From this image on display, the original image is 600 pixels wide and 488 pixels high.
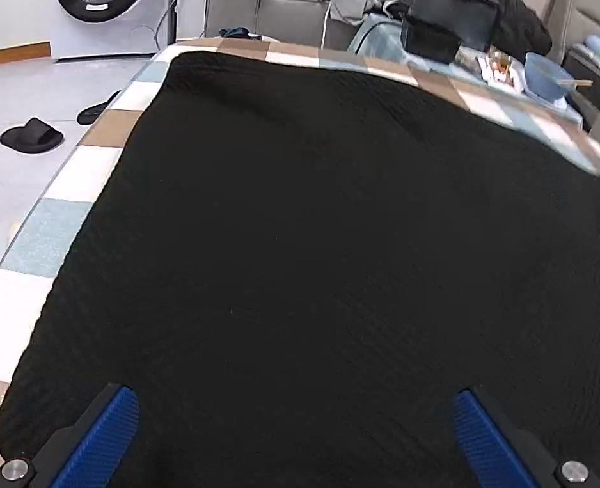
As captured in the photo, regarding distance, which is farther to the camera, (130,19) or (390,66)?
(130,19)

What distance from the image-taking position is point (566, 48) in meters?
2.02

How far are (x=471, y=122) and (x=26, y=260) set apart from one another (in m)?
0.47

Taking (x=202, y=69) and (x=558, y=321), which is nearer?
(x=558, y=321)

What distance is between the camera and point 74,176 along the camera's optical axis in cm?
27.2

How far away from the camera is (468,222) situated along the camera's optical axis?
291 millimetres

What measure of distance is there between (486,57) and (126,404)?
1.31m

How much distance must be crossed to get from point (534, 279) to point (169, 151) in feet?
0.94

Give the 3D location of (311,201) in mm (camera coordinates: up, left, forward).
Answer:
(28, -7, 263)

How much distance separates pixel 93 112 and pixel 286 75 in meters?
1.36

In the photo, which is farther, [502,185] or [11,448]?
[502,185]

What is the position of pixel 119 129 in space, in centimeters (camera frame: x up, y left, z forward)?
(10.8, 16.4, 32.7)

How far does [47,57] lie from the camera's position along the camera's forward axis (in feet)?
6.45

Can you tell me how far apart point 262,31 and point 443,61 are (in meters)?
0.96

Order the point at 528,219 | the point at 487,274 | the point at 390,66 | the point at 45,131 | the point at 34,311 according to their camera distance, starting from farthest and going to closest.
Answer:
1. the point at 45,131
2. the point at 390,66
3. the point at 528,219
4. the point at 487,274
5. the point at 34,311

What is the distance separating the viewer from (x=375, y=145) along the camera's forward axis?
335mm

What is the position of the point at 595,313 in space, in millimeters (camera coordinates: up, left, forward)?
(-49, -234, 244)

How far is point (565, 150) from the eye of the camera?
53.9 centimetres

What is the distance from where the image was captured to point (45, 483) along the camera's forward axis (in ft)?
0.18

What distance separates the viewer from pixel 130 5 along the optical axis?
5.660 ft

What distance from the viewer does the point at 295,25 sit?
1.64 m

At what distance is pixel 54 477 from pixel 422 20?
145.6cm

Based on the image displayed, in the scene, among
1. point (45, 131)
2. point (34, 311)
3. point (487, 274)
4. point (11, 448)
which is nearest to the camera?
point (11, 448)
